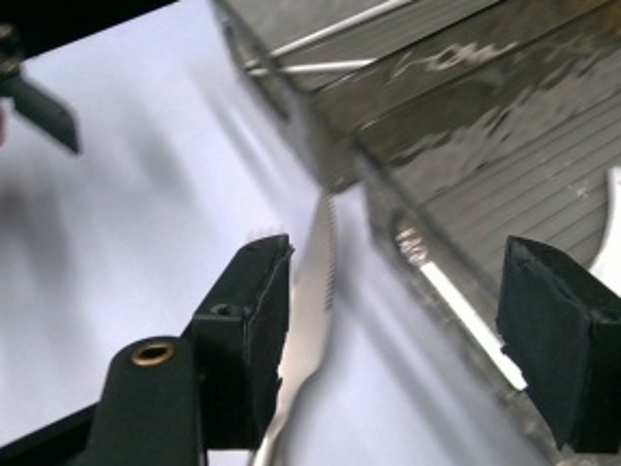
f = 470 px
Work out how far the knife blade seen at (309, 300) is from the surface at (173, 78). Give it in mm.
243 mm

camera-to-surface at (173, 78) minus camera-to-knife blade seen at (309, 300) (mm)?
154 mm

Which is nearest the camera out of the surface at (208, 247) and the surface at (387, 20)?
The surface at (208, 247)

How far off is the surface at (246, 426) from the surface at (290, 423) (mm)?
144 mm

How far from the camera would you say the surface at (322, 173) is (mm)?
263 mm

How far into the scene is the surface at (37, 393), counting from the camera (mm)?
244 mm

